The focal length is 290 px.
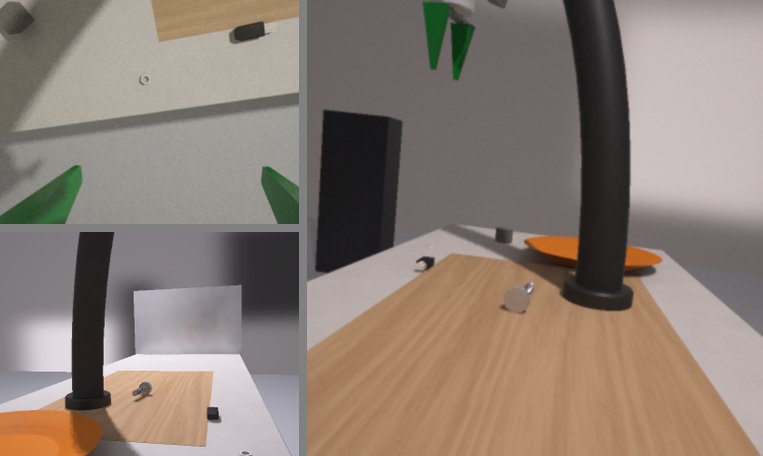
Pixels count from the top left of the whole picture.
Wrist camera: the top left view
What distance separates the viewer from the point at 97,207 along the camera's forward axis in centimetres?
135.5

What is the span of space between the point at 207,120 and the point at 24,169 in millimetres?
836

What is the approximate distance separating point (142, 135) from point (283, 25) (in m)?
0.90

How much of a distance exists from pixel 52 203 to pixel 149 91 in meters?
0.32

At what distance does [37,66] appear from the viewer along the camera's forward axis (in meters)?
0.42

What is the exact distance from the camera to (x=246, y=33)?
0.36 metres

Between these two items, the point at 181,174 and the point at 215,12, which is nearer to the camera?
the point at 215,12

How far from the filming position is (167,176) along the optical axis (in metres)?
1.27

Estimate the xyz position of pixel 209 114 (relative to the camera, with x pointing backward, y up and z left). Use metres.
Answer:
(-1.157, -0.011, -0.243)

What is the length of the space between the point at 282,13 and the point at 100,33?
23.9cm

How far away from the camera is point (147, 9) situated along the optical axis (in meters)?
0.38

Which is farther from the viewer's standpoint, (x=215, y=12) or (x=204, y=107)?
(x=204, y=107)

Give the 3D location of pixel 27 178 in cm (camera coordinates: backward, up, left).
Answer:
(-133.9, -30.0, 55.2)

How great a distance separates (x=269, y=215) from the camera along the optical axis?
1286 mm

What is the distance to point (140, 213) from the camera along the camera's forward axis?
1.34 meters

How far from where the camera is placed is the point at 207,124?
1172mm
